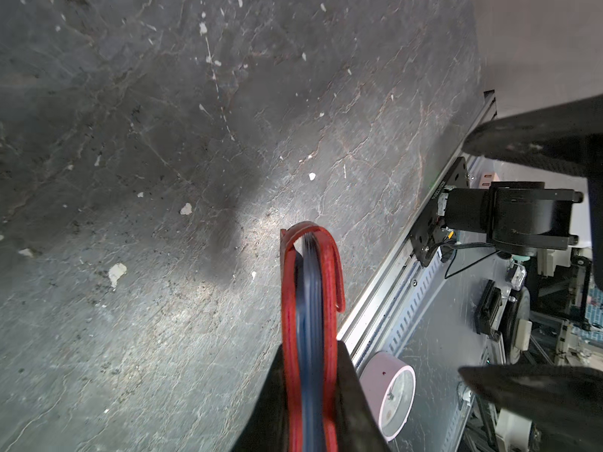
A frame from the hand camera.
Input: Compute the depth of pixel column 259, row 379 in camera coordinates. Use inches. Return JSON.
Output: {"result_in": 9.0}
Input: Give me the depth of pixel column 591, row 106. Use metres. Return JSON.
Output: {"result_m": 0.071}
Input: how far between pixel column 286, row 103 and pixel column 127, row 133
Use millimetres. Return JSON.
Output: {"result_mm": 117}
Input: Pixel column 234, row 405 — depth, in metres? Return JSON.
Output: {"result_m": 0.216}
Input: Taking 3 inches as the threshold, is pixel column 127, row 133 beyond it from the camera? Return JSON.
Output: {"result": true}
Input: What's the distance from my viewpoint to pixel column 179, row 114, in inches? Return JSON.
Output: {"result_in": 6.4}
